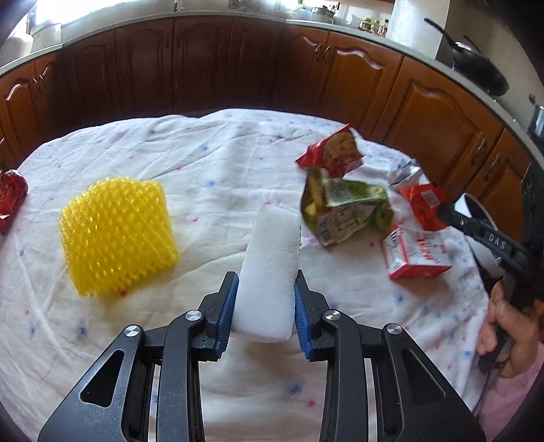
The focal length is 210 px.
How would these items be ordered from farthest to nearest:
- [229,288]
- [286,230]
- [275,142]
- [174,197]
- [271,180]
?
[275,142], [271,180], [174,197], [286,230], [229,288]

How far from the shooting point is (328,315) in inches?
2.99

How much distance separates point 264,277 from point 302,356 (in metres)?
0.072

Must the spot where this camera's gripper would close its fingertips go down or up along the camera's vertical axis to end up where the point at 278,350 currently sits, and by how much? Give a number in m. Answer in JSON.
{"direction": "down", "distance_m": 0.052}

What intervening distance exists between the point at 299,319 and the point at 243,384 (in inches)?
2.76

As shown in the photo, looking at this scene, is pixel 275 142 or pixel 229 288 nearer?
pixel 229 288

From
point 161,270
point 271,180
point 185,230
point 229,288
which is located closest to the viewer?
point 229,288

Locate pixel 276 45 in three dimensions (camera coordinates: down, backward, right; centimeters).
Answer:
(-117.1, -101.2, 9.4)

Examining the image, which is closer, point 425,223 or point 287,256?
point 287,256

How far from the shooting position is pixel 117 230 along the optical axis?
0.113 metres

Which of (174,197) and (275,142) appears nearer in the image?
(174,197)

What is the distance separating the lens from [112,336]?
10.6 centimetres

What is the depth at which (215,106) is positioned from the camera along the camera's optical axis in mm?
1237

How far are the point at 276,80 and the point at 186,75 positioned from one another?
23.80 inches

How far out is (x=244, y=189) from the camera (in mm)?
210

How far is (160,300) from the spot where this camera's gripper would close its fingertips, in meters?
0.076

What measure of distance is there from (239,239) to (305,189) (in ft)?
0.247

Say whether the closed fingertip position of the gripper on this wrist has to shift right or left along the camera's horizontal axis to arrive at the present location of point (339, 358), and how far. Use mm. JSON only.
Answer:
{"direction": "right", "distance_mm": 25}

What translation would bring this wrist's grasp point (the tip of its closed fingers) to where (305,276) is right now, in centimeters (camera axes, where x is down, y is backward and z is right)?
(0.8, -3.1, 3.5)

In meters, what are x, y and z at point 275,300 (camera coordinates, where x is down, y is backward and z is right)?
(0.037, -0.097, 0.007)

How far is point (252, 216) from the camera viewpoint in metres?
0.192

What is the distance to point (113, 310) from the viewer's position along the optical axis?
0.118 m

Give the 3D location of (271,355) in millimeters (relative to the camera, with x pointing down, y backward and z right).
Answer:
(89, -121, 6)

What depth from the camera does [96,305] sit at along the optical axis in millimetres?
115

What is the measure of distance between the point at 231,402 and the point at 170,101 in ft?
4.671

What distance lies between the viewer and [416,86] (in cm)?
46.8

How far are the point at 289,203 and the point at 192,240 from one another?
10.0cm
